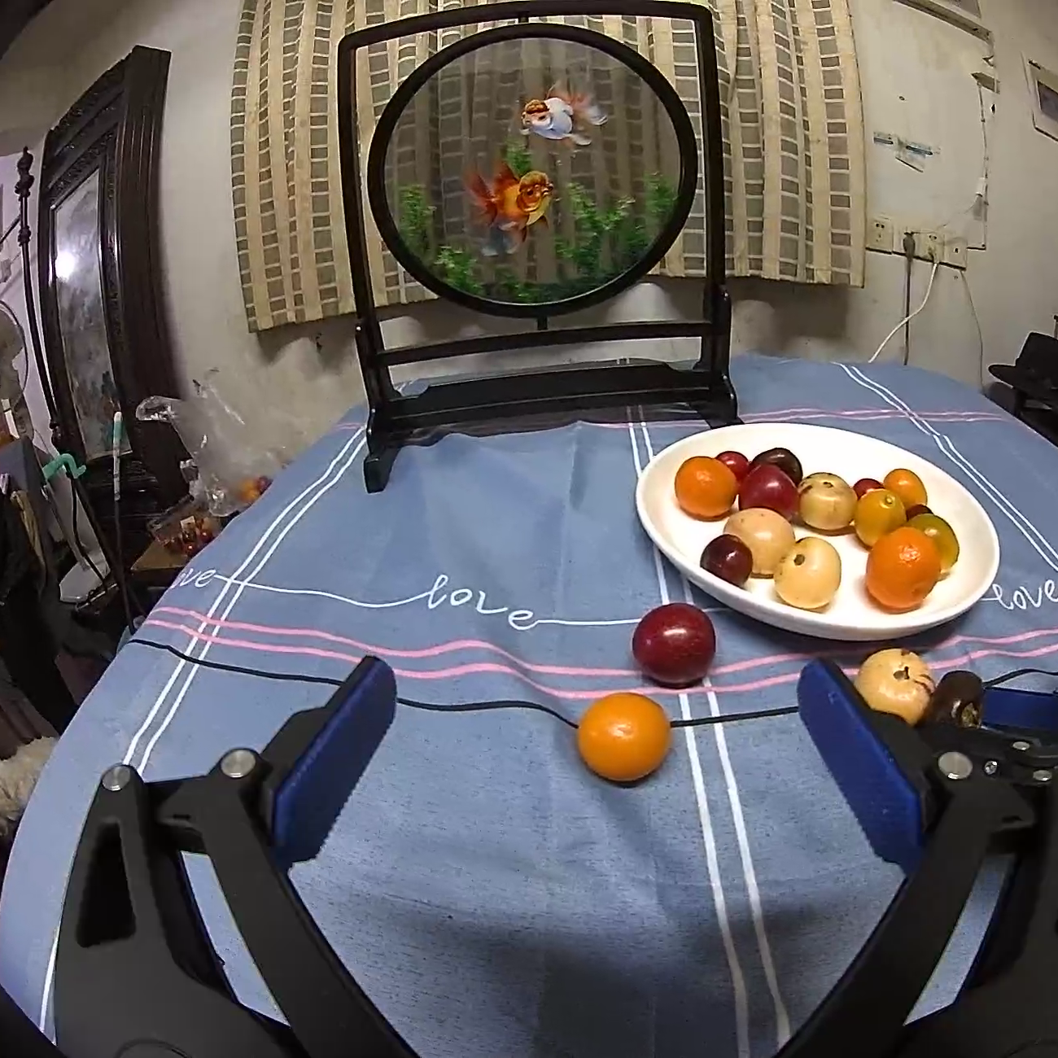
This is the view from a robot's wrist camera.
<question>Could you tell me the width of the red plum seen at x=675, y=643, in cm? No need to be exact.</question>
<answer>~4 centimeters.</answer>
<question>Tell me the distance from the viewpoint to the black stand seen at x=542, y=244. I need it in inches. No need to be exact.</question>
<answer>~16 inches.</answer>
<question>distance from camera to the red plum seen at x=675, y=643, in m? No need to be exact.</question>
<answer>~0.22 meters.</answer>
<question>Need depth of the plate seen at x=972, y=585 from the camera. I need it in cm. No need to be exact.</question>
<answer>~23 centimeters.</answer>
